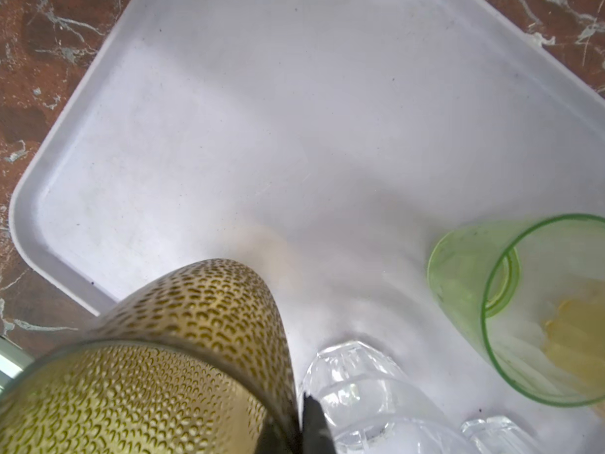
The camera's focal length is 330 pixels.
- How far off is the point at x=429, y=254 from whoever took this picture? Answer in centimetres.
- ~21.4 cm
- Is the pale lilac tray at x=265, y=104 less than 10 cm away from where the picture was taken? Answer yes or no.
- no
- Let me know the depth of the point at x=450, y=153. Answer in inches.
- ~8.2 in
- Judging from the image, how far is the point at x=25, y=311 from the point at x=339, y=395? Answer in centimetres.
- ~20.9 cm
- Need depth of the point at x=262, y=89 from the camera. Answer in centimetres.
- ~20.2 cm
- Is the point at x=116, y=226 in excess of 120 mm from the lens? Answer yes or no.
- yes
